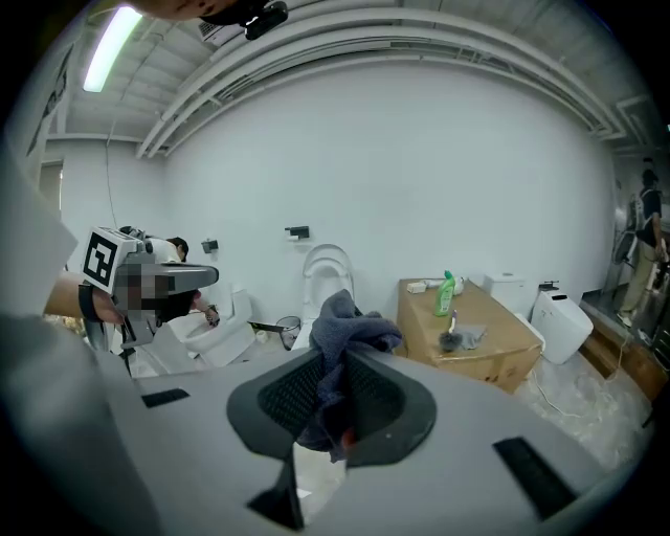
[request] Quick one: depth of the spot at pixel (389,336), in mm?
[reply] 112 mm
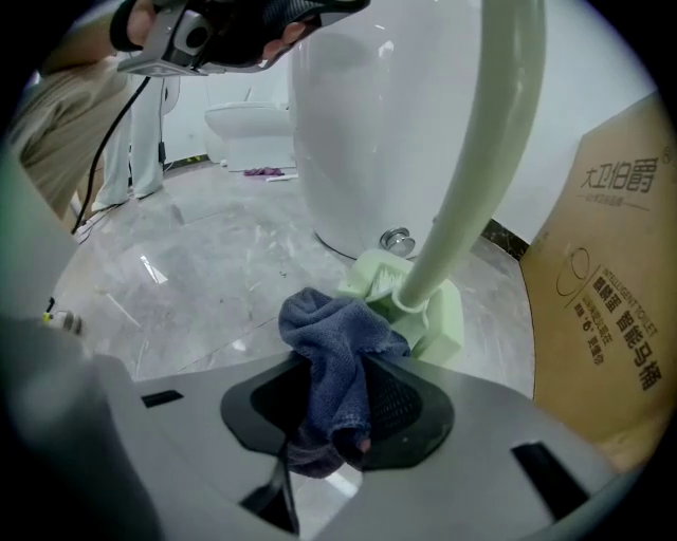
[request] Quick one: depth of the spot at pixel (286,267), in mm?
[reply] 256 mm
